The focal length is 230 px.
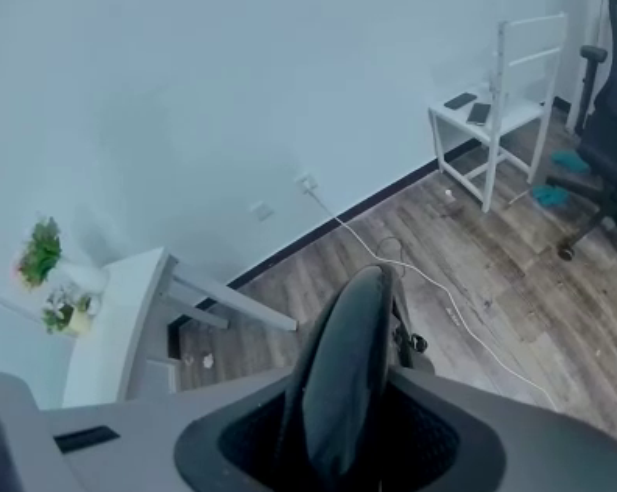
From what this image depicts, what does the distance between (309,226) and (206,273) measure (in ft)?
2.204

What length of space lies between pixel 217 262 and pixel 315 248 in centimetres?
57.7

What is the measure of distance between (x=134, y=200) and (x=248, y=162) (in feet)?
1.756

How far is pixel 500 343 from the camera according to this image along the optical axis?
2.288 ft

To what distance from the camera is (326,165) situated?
109.3 cm

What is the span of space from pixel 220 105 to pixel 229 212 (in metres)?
0.499

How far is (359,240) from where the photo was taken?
128.1 cm

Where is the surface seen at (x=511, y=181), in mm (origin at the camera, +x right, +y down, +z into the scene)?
(1105, -370, 980)

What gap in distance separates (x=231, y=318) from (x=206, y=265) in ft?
1.234

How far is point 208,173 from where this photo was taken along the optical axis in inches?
38.12

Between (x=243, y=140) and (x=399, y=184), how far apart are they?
0.881 metres

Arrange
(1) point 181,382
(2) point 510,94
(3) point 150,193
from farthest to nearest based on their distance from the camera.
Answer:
1. (1) point 181,382
2. (3) point 150,193
3. (2) point 510,94

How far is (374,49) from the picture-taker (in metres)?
0.739

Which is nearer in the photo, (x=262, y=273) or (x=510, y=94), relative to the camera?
(x=510, y=94)

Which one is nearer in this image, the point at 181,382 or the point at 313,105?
the point at 313,105

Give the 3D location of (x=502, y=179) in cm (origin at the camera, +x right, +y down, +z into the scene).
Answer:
(106.5, -38.2, 101.4)

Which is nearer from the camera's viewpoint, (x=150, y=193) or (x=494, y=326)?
(x=494, y=326)

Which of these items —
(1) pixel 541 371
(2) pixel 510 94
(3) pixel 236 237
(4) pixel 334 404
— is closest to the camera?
(4) pixel 334 404

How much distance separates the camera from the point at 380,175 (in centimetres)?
121.2

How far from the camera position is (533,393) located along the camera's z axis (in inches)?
21.26

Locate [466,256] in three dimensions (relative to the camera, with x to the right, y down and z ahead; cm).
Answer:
(73.1, 4.7, 93.9)

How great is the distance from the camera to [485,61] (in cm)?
80.3

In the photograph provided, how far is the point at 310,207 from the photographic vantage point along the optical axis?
4.122 ft
